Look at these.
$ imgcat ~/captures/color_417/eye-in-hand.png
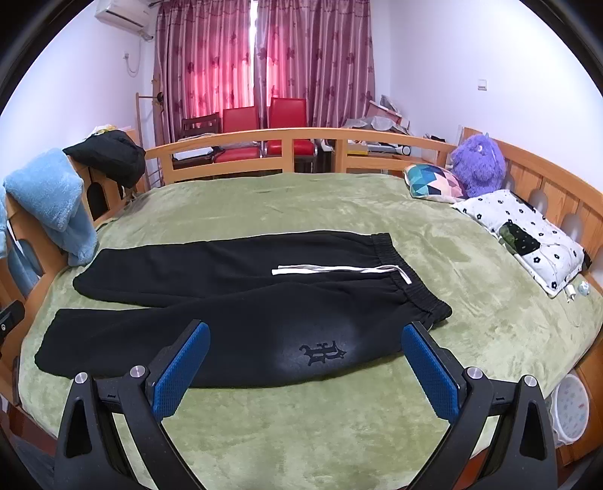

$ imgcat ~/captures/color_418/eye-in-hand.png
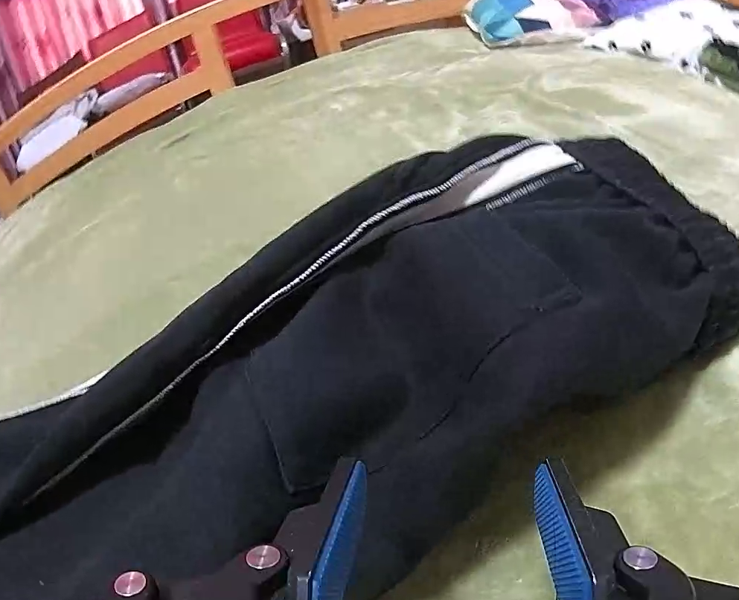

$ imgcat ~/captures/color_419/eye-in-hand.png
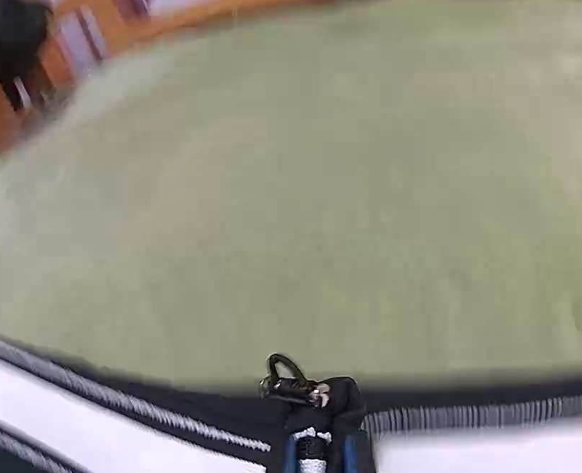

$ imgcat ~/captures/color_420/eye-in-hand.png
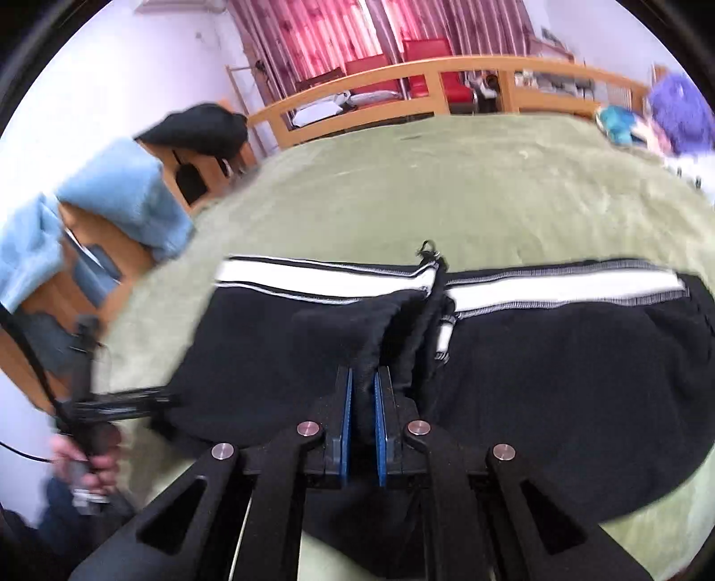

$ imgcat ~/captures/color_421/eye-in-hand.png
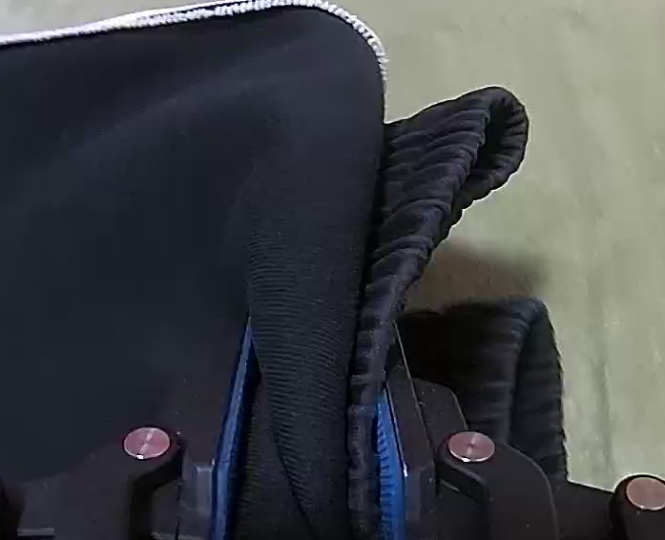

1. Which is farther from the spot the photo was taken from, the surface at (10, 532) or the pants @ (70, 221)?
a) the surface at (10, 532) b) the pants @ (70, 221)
b
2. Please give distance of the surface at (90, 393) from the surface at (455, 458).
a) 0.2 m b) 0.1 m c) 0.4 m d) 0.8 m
b
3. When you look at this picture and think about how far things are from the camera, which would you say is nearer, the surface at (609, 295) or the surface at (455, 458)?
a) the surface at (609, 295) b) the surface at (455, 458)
b
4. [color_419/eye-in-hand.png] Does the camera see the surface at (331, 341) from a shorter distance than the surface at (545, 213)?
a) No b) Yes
b
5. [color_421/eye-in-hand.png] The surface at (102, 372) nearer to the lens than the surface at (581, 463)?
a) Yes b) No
a
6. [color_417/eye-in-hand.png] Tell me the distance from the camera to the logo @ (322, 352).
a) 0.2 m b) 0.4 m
b
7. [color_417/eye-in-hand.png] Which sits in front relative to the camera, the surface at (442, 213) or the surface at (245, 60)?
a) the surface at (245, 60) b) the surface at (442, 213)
b
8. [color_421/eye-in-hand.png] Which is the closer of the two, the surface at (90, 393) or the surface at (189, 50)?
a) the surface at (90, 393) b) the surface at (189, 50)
a
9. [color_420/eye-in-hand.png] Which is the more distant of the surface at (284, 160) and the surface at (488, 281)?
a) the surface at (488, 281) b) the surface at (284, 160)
b
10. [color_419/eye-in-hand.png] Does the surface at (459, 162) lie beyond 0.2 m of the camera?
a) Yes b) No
a
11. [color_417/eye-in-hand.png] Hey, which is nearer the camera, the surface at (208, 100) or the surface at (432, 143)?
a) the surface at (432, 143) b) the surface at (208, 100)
a
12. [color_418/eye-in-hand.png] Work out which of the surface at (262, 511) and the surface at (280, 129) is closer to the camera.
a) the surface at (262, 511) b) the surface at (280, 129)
a
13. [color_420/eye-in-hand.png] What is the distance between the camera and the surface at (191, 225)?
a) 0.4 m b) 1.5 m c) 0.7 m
c
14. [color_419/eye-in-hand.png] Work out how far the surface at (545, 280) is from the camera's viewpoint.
0.2 m
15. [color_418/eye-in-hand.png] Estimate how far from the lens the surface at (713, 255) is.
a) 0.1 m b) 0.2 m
b
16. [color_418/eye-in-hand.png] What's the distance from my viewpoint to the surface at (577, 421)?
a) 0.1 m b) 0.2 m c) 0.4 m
b
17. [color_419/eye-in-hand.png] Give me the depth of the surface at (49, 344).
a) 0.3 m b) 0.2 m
a
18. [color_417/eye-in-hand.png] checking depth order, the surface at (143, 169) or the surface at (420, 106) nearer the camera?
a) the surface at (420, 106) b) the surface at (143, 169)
b
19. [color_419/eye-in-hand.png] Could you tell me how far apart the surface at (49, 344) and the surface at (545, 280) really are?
0.3 m
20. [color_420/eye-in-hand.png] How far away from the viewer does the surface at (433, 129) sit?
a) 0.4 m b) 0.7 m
b
